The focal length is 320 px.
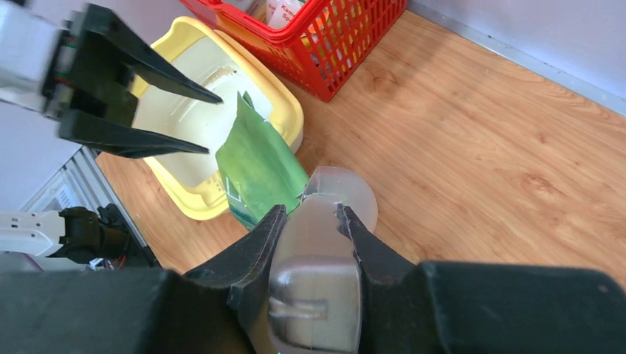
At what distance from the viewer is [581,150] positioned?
46.0 cm

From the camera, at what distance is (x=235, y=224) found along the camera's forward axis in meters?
0.60

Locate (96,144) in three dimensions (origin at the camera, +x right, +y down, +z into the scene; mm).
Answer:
(-163, -23, 240)

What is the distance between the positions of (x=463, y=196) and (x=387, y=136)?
159 mm

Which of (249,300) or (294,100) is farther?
(294,100)

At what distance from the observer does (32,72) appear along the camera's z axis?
0.17 metres

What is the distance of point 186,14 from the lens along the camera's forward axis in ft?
2.48

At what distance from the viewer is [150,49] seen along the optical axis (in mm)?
260

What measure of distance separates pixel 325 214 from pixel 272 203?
0.697 feet

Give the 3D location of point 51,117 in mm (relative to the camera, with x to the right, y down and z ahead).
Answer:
(-181, -40, 220)

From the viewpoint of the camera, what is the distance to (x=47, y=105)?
21.5 centimetres

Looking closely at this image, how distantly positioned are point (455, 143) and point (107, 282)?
0.56m

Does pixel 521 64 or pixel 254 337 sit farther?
pixel 521 64

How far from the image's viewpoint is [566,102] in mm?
485

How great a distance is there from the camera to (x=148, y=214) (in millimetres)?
672

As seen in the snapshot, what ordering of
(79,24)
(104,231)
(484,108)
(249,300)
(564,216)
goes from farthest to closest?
1. (104,231)
2. (484,108)
3. (564,216)
4. (79,24)
5. (249,300)

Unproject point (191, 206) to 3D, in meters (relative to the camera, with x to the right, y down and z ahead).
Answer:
(-0.197, 0.053, 0.526)

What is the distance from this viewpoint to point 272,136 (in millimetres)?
314

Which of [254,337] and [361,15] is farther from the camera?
[361,15]

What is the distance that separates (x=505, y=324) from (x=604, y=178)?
1.874 ft

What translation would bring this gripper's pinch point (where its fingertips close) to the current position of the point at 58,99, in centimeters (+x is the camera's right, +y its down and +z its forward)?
(-17.4, -7.0, 6.8)

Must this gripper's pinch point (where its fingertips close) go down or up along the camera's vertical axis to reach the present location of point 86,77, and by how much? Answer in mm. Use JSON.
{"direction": "up", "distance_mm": 89}

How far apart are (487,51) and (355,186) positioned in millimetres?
506

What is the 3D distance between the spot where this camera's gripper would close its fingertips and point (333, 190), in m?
0.04

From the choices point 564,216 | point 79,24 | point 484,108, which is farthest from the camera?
point 484,108

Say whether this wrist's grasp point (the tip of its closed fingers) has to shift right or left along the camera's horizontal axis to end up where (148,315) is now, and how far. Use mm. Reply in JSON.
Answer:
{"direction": "left", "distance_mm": 17}

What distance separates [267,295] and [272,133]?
0.24 meters
